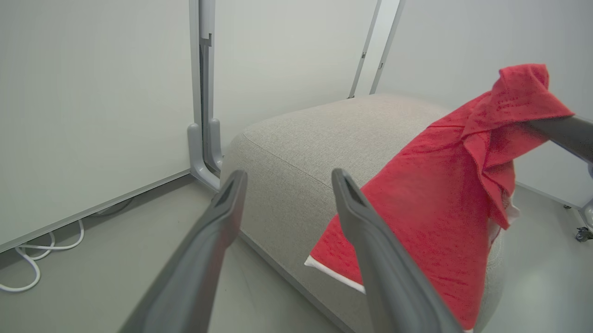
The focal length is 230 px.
<question>Which is closer: the spot at pixel (x=367, y=137), the spot at pixel (x=228, y=74)?</question>
<answer>The spot at pixel (x=367, y=137).</answer>
<question>From the camera's viewpoint, is the spot at pixel (x=227, y=134) closer in than the spot at pixel (x=343, y=39)? Reply YES or NO.</question>
<answer>YES.</answer>
<question>I'd like the distance from the camera to the spot at pixel (x=339, y=29).</question>
<answer>Around 42.7 inches.</answer>
<question>Of the two, the spot at pixel (x=306, y=188) and the spot at pixel (x=256, y=165), which is closest to the camera?</question>
<answer>The spot at pixel (x=306, y=188).</answer>
